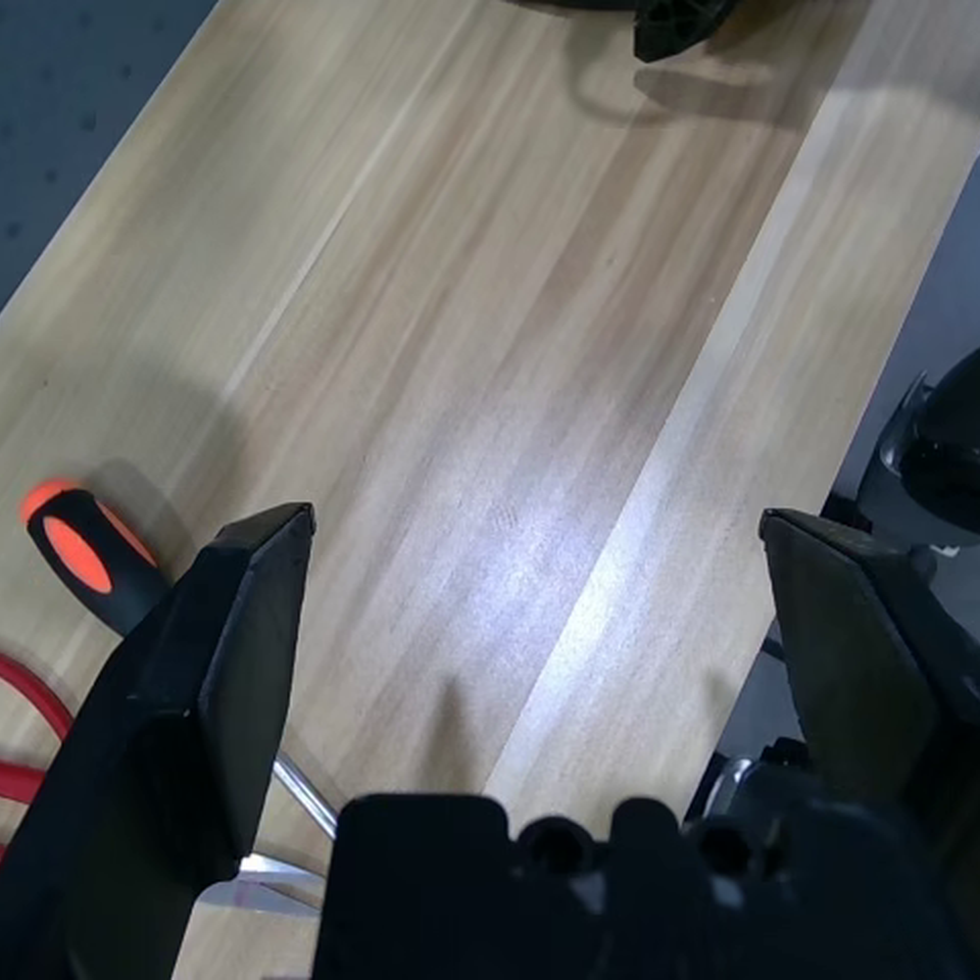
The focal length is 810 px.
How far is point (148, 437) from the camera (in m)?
0.275
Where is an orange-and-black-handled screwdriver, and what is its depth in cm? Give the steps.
Location: (88, 546)
Edge pixels: (62, 579), (121, 520)
Span in pixels = √((121 - 62)² + (579 - 520)²) = 83 px
Physical span ≈ 2.4 cm
Depth = focal length · physical span / span in pixels = 810 · 2.4 / 83 = 23.4 cm
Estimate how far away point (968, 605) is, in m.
0.761
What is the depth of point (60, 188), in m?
0.294
